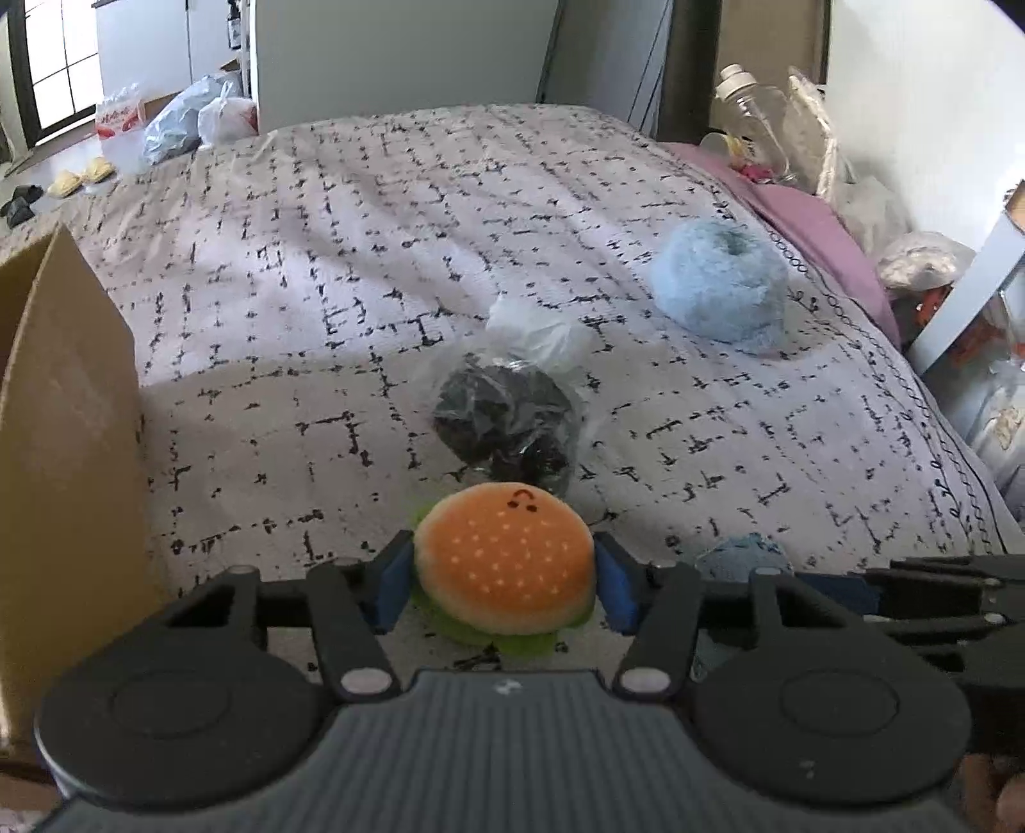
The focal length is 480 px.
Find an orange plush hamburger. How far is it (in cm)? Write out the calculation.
Position in the image: (503, 553)
Edges: (415, 559), (593, 559)
Size in the image = 593 - 415 = 178 px
Real size ≈ 5.1 cm
Distance from the camera = focal length * real size / size in the image = 480 * 5.1 / 178 = 13.8 cm
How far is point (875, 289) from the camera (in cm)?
40.7
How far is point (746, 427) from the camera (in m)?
0.251
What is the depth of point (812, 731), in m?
0.042
